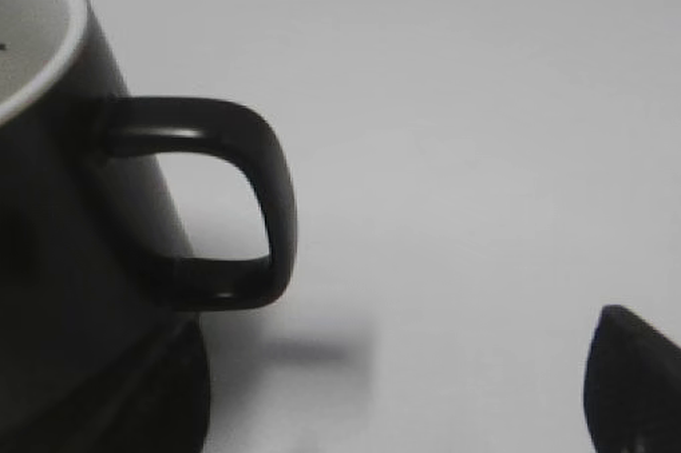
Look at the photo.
left or right from the gripper to the mug at <40, 225> - left
the mug at <40, 225> vertical displacement from gripper boresight, wrist camera - up by 3 cm
the mug at <40, 225> distance from viewpoint - 11 cm
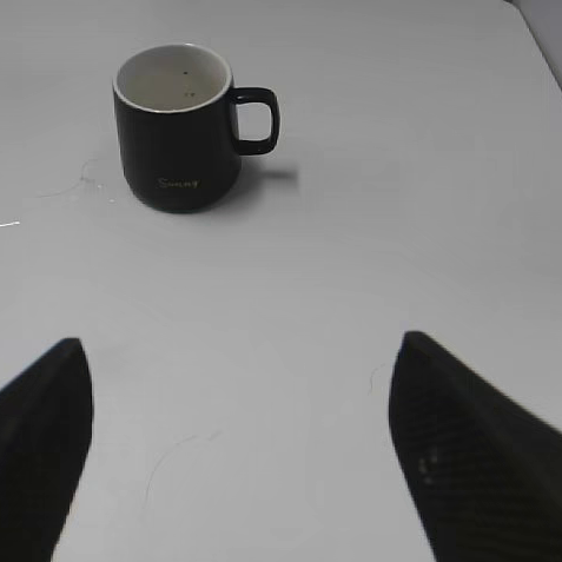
left or right from the gripper to the black mug - left
the black mug distance from viewpoint - 37 cm
